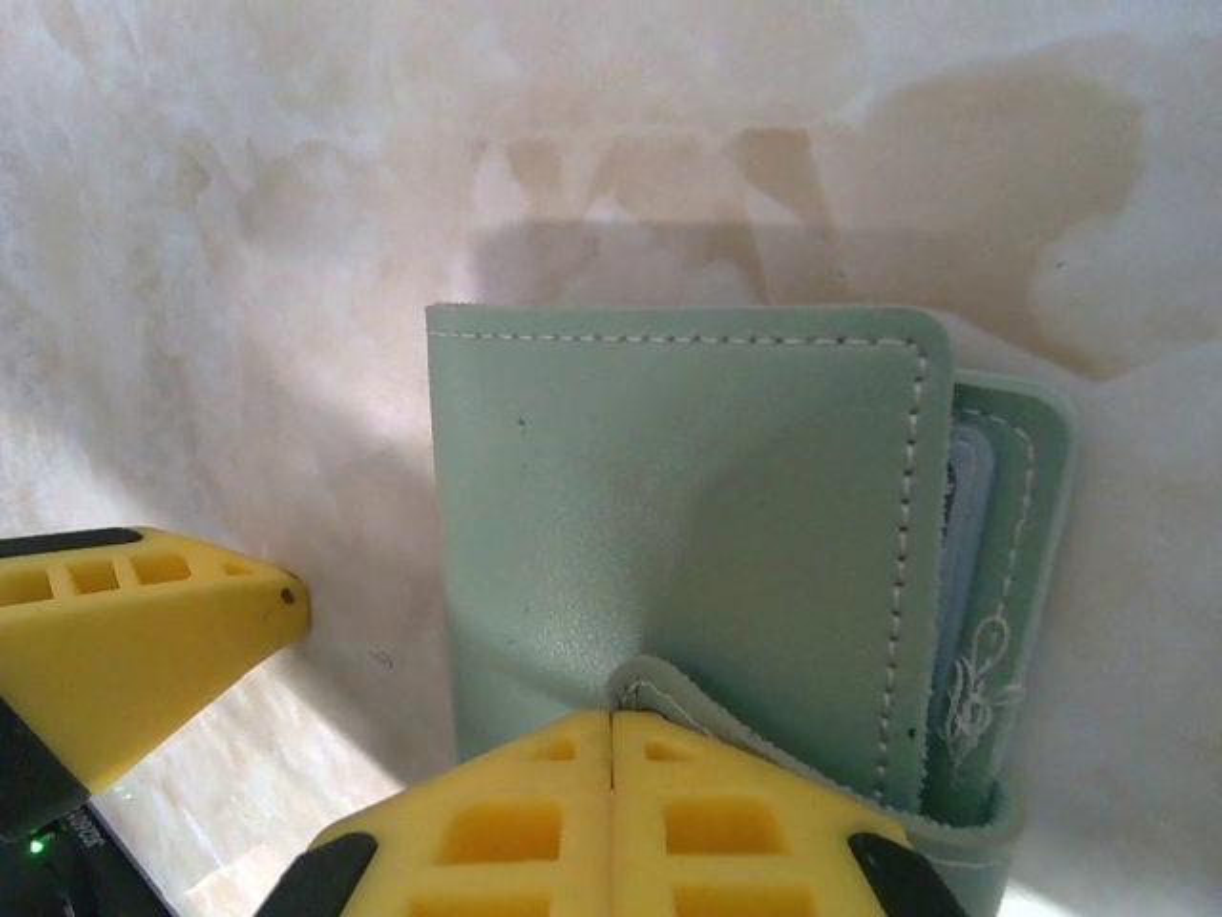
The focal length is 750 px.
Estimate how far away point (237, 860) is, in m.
0.229
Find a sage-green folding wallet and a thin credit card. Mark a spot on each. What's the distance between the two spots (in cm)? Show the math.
Sage-green folding wallet: at (697, 488), depth ≈ 8.6 cm
Thin credit card: at (969, 467), depth ≈ 7.7 cm
Offset in the image plane ≈ 2.7 cm
Depth offset = 8.6 - 7.7 = 0.9 cm
Total distance = √(offset in the image plane² + depth offset²) = √(2.7² + 0.9²) = 2.8 cm
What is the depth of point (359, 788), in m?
0.173
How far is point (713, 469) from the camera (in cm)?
8.5
